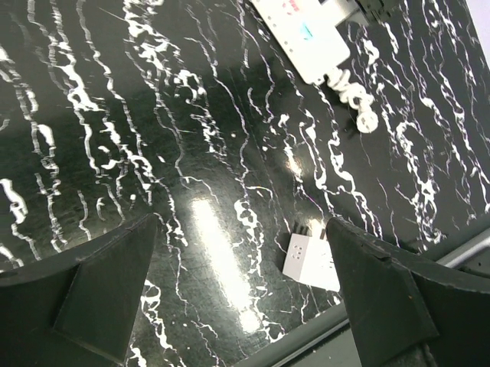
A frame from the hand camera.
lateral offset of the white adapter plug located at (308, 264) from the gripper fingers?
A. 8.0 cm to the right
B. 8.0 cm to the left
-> A. 8.0 cm to the right
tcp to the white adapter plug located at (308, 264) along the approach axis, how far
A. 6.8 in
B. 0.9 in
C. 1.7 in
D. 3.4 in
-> D. 3.4 in
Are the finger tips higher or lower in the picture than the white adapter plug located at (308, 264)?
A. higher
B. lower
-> A. higher
